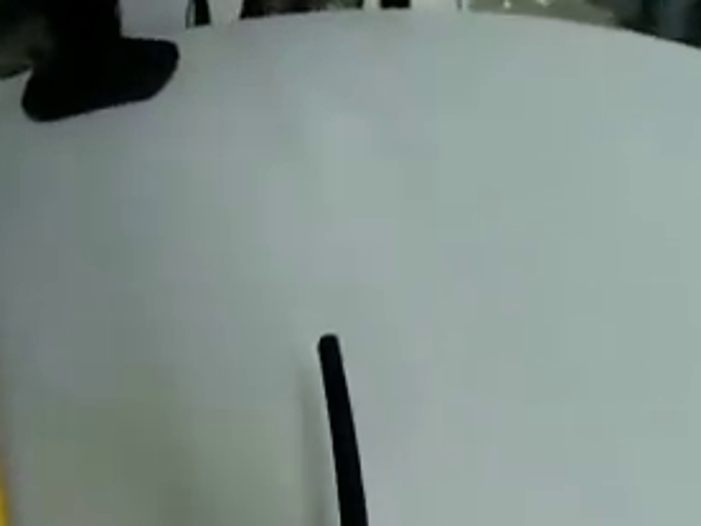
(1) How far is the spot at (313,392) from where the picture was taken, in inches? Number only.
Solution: 6.3
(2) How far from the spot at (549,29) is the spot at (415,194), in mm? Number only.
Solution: 302
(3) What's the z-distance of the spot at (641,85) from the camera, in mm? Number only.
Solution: 366
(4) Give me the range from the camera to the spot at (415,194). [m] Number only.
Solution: 0.230
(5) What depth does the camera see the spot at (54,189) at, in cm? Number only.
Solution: 22.9
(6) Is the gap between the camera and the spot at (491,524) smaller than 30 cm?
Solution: Yes
